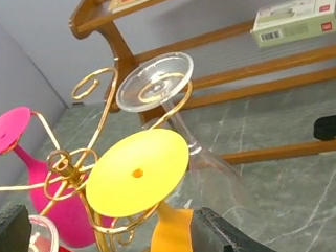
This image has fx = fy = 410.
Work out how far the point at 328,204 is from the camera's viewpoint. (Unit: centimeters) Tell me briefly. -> 58.8 cm, roughly.
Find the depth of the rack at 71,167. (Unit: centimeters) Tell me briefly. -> Close to 34.1 cm.
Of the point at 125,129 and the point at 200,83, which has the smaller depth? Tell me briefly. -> Looks like the point at 200,83.
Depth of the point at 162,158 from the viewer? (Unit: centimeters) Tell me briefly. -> Somewhere near 27.0 cm.
